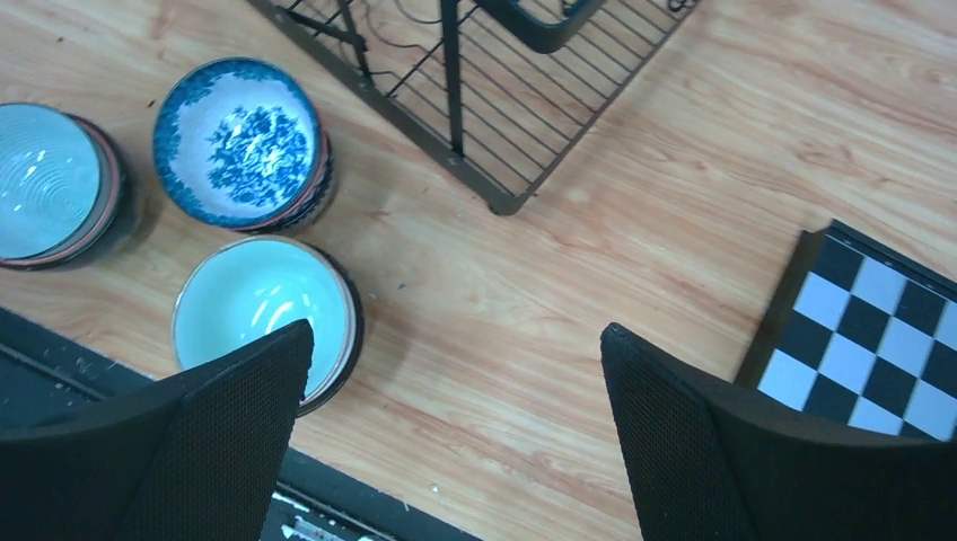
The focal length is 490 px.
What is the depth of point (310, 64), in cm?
45.1
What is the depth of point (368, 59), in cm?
45.3
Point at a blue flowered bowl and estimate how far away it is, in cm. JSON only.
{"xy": [237, 140], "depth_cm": 37.7}
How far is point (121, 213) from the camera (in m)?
0.360
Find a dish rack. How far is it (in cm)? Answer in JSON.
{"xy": [493, 76], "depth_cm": 45.2}
